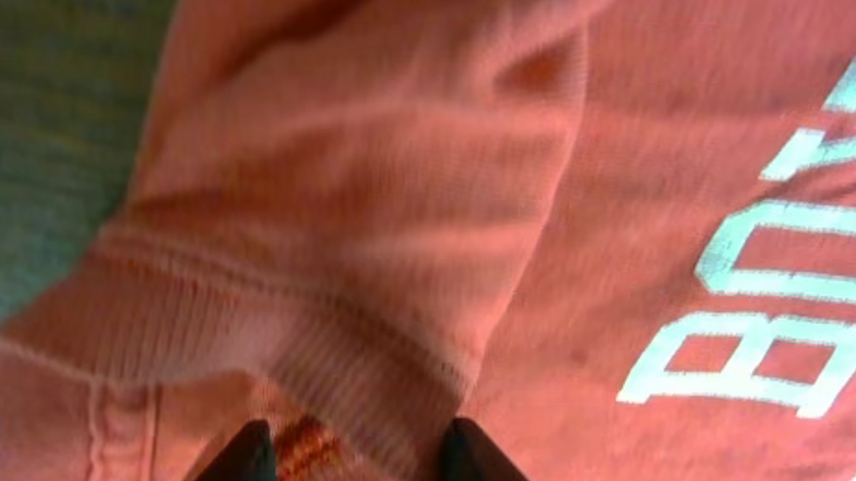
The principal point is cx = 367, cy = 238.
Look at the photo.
Locate the white label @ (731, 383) in 3D relative to the camera. Output x, y, z in millimeters, where the axes are x right, y down, z forward.
(68, 27, 111)
